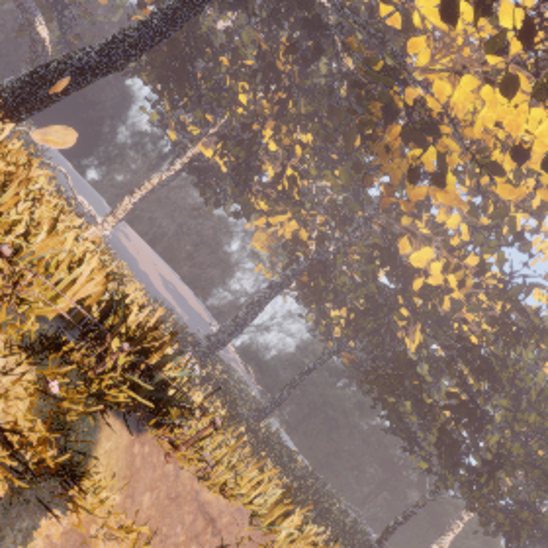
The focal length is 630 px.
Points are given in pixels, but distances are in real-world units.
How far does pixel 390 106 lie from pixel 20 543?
20.8 meters

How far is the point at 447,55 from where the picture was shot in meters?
19.6

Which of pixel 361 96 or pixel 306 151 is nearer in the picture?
pixel 361 96

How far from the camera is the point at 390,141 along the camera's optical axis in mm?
27174

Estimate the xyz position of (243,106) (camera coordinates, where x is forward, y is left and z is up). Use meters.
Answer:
(41.66, 2.03, 10.69)

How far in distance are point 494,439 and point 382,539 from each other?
9.10m

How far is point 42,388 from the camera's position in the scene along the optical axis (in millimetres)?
7234

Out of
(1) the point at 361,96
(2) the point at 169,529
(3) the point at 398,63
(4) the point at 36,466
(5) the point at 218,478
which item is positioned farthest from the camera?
(1) the point at 361,96

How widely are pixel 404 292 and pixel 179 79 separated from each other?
20819 millimetres

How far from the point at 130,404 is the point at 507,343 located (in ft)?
107

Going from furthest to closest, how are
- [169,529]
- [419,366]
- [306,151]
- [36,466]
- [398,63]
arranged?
[306,151] > [419,366] > [398,63] > [169,529] > [36,466]

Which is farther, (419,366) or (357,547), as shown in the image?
(357,547)

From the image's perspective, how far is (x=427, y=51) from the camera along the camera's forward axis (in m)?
19.9

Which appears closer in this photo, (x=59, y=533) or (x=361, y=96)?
(x=59, y=533)

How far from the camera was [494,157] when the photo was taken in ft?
74.3

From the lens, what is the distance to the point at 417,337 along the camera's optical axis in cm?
4142

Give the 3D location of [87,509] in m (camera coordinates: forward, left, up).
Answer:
(7.11, 2.21, -2.79)

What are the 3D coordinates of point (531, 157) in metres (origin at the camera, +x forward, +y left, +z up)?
(19.18, -7.62, 3.37)

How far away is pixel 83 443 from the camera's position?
7917mm

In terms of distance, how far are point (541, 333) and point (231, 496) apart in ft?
102

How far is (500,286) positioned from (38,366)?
4155cm

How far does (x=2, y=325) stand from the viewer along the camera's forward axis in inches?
297

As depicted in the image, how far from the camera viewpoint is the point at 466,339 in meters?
33.3
